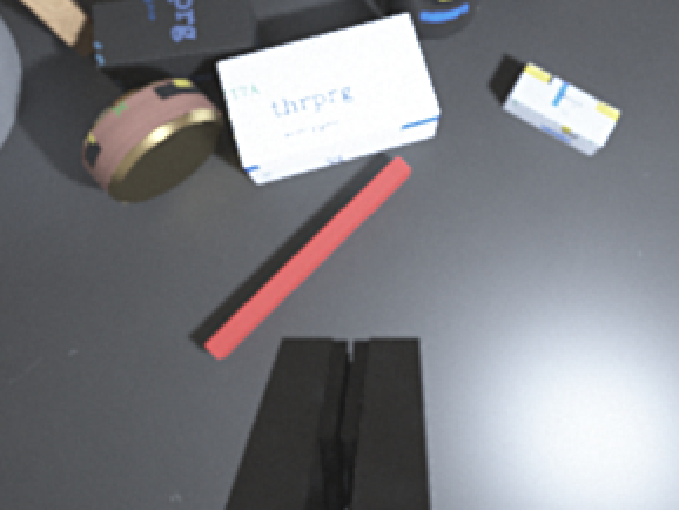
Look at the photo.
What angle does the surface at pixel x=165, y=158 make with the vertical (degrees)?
0 deg
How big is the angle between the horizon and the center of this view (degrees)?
82 deg
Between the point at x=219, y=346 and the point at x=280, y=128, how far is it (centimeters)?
14.5 centimetres
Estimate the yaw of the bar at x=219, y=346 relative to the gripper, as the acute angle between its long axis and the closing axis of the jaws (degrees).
45 deg
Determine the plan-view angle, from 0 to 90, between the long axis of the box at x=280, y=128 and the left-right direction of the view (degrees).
16 deg
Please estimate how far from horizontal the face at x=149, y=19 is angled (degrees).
0 deg
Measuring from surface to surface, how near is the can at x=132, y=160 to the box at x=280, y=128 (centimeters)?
0.7 centimetres
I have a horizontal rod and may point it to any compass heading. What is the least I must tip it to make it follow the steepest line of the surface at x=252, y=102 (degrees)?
0 deg
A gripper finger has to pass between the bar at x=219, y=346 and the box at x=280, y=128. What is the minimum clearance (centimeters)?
1.3 centimetres
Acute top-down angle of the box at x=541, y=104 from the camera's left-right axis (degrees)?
30 deg
